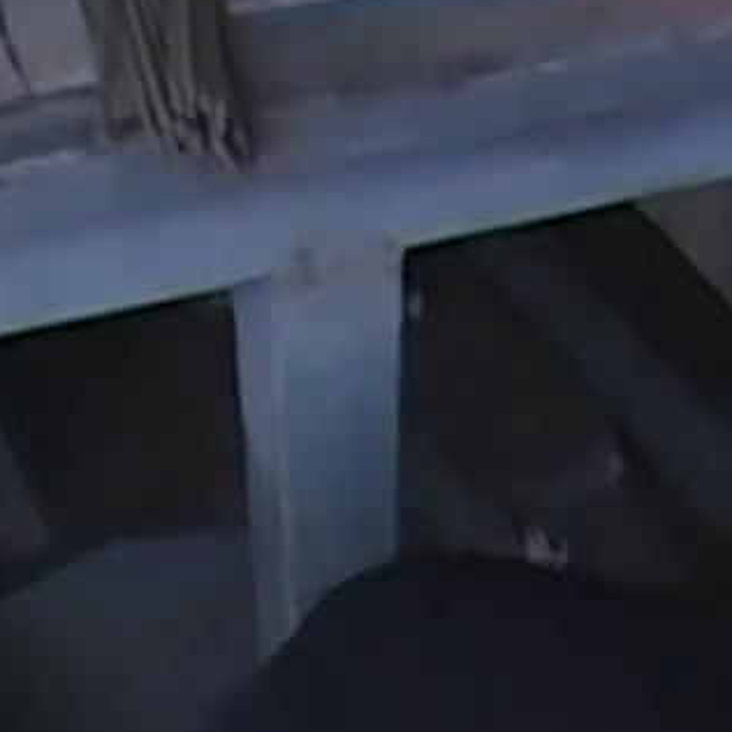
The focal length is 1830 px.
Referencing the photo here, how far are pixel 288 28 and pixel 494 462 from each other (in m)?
1.04

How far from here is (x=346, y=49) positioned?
0.60 m

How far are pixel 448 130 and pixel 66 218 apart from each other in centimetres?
12.8

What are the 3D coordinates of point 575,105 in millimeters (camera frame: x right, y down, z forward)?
(69, -85, 611)

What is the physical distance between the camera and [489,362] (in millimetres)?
1564

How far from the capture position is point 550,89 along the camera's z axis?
0.60 meters

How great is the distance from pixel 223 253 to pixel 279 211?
0.02 m

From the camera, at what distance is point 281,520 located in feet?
2.33

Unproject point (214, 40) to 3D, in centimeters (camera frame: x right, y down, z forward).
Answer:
(-4.6, -10.0, 58.4)

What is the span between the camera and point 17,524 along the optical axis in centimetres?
135.5

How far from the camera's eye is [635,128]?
2.084ft

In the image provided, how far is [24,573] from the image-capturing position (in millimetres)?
1403

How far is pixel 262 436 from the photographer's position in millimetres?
688

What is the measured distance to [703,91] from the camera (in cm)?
63.5

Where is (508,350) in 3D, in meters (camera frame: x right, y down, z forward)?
(0.122, -0.012, 1.560)
